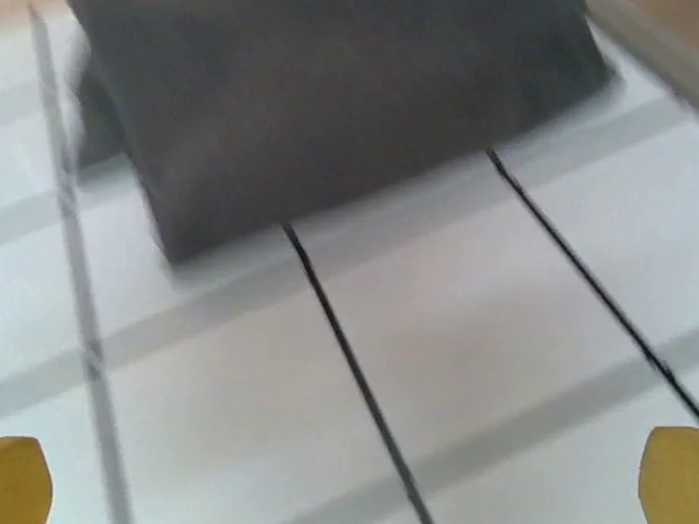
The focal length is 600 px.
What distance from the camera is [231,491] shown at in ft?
0.711

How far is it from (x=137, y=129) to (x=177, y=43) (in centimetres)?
5.8

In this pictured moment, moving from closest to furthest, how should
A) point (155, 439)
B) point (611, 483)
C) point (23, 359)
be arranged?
point (611, 483), point (155, 439), point (23, 359)

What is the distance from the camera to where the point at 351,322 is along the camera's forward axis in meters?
0.248

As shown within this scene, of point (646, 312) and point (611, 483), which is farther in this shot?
point (646, 312)

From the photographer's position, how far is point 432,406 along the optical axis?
22.4 centimetres

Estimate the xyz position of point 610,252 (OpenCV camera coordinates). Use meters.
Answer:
(0.107, -0.004, 0.249)

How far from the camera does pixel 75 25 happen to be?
402 mm

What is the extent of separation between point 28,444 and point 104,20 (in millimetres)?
309

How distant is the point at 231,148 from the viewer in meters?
0.273

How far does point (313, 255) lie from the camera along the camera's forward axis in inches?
10.57

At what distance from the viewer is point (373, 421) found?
22.4cm

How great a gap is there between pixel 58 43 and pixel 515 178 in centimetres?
31.6

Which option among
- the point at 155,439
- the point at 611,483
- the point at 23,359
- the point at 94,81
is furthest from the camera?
the point at 94,81

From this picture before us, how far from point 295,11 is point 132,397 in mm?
224

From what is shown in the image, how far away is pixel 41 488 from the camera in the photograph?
92mm

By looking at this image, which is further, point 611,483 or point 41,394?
point 41,394

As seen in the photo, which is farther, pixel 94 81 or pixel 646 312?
pixel 94 81

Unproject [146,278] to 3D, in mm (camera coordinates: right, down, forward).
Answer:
(-94, 8, 275)

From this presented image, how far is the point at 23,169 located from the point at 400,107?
214 mm

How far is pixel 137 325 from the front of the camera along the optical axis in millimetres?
261

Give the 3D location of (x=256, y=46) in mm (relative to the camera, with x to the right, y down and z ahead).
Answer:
(-50, -114, 313)

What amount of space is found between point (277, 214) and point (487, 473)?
0.138 m
